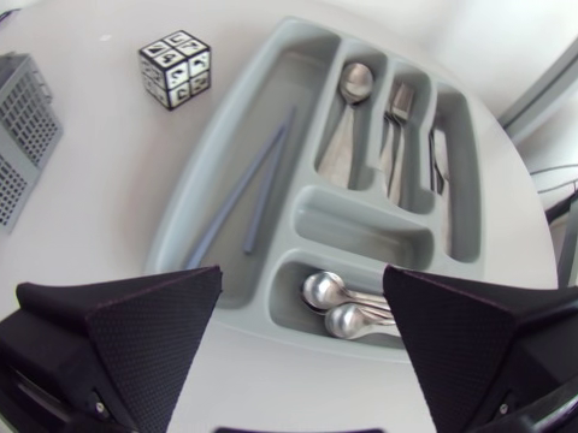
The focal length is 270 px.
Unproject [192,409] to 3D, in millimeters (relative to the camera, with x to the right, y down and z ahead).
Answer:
(-79, 155, 169)

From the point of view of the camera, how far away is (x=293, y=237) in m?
0.196

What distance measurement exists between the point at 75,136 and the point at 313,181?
27.6cm

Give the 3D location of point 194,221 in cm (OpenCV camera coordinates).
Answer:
(-7.9, 0.5, 22.1)

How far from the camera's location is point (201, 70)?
0.257 m

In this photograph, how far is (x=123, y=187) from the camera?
0.228 metres

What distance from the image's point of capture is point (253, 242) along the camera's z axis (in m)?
0.228

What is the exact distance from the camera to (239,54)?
32.6 cm

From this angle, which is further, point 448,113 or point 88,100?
point 448,113

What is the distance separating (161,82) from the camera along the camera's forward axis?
234 millimetres

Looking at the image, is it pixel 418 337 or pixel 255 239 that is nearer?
pixel 418 337

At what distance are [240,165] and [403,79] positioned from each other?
251 mm

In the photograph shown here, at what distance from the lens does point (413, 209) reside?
25.3 centimetres

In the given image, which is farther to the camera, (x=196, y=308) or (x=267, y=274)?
(x=267, y=274)

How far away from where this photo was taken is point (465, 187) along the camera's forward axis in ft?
0.875

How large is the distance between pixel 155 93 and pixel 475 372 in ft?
1.118

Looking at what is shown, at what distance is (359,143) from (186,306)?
0.828 ft
